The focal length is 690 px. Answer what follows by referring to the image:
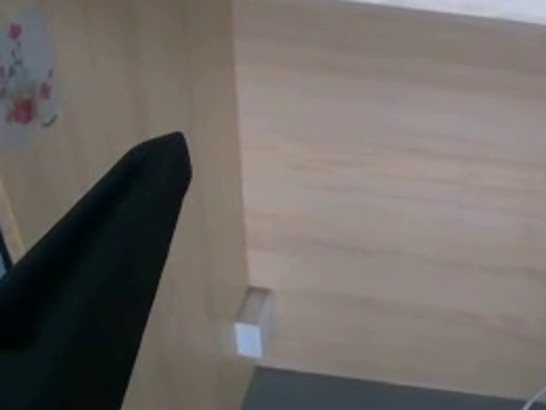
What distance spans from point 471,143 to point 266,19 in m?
0.311

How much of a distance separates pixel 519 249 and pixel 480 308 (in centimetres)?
14.2

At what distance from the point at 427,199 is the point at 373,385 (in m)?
0.430

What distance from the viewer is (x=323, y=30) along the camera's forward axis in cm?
84.2

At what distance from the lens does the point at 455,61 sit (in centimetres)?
82.5

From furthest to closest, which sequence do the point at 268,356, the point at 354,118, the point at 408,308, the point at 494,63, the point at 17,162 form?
the point at 268,356 > the point at 408,308 > the point at 354,118 > the point at 494,63 > the point at 17,162

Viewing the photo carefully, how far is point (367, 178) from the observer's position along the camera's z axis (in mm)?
968

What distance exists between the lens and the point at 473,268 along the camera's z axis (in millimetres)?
1027

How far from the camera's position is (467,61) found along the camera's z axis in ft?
2.694

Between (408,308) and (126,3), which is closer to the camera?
(126,3)

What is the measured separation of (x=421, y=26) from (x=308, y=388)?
71.3cm

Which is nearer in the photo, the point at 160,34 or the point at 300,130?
the point at 160,34

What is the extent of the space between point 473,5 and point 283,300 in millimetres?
888

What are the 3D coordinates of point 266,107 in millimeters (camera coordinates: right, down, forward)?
(-6, -129, 931)

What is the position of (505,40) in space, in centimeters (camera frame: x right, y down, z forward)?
(28.1, -20.0, 79.5)

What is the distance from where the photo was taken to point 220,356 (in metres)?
1.075

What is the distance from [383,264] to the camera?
106.5 centimetres

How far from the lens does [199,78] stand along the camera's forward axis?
79.8 centimetres

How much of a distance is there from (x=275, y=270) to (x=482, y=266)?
0.333 metres

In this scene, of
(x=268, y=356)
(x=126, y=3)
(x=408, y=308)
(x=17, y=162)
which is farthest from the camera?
(x=268, y=356)

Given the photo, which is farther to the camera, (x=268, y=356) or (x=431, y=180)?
(x=268, y=356)

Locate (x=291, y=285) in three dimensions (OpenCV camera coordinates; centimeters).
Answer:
(3.4, 13.4, 114.4)

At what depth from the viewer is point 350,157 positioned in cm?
95.1
